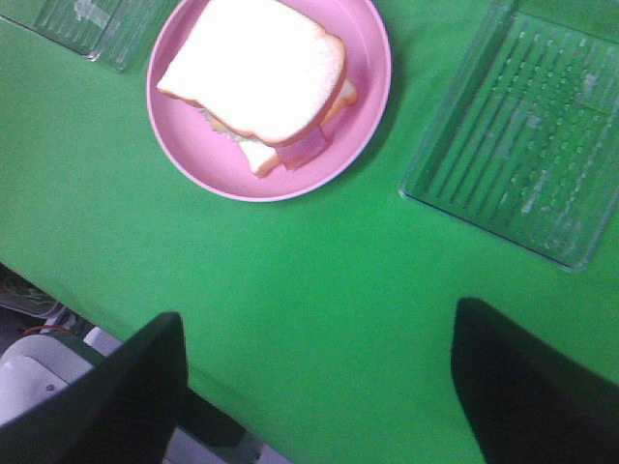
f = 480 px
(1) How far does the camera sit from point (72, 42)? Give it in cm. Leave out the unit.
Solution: 47.7
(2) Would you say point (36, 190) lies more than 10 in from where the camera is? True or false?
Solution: True.
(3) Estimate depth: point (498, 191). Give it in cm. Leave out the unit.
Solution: 38.1
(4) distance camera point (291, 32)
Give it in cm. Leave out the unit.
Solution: 37.6
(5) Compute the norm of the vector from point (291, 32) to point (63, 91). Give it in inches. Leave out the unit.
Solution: 9.7
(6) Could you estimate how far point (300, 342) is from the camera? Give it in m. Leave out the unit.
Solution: 0.400
